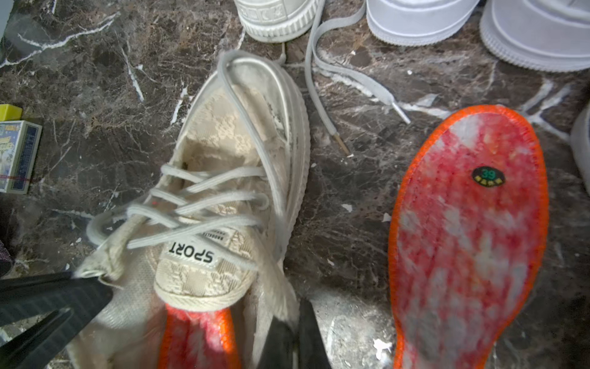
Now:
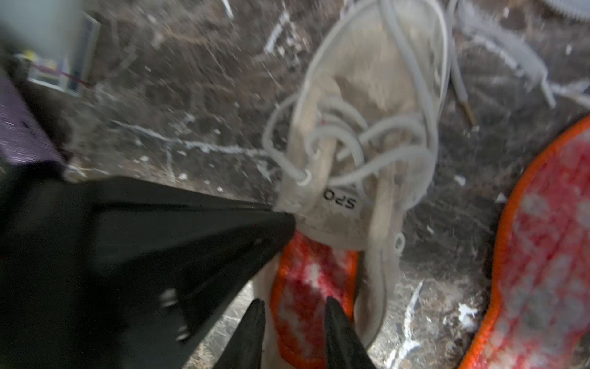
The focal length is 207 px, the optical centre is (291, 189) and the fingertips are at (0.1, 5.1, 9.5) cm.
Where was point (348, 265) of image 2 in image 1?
[220, 325]
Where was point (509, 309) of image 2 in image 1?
[407, 339]
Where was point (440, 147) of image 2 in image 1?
[322, 179]
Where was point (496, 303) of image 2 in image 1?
[399, 333]
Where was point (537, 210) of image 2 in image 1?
[411, 226]
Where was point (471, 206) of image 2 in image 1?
[362, 231]
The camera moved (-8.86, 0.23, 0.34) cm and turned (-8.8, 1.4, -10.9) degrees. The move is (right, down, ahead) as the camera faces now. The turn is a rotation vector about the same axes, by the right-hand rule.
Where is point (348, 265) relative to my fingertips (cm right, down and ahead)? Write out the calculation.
In image 1: (220, 325)
Lens distortion: small
Without the rotation = (220, 325) rotated by (8.8, -1.4, 10.9) degrees = (200, 270)
Shift in x = 200 - 348 = -148 px
Pixels from centre = 200 - 291 = -91 px
Depth = (focal length * move right - pixels from centre * move ahead) / shift = (207 * (-8.86) - (-91) * 0.34) / (-148) = (-1834.02 - (-30.94)) / (-148) = -1803.08 / (-148) = 12.2 cm
Right of the camera ≈ 3.3 cm
Down from the camera ≈ 4.2 cm
Offset = (right, down, depth) - fingertips = (3.3, 4.2, 12.2) - (0.1, 5.1, 9.5) = (3.2, -0.9, 2.7) cm
Between the fingers? no
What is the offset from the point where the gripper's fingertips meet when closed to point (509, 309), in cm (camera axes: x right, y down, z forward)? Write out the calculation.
In image 1: (407, 339)
Lens distortion: small
Without the rotation = (407, 339) rotated by (8.8, -1.4, 10.9) degrees = (366, 310)
Shift in x = 366 - 509 = -143 px
Pixels from centre = 366 - 291 = 75 px
Depth = (focal length * move right - pixels from centre * move ahead) / shift = (207 * (-8.86) - 75 * 0.34) / (-143) = (-1834.02 - 25.5) / (-143) = -1859.52 / (-143) = 13.0 cm
Right of the camera ≈ 13.7 cm
Down from the camera ≈ 7.1 cm
Offset = (right, down, depth) - fingertips = (13.7, 7.1, 13.0) - (0.1, 5.1, 9.5) = (13.6, 2.0, 3.5) cm
Between the fingers? no
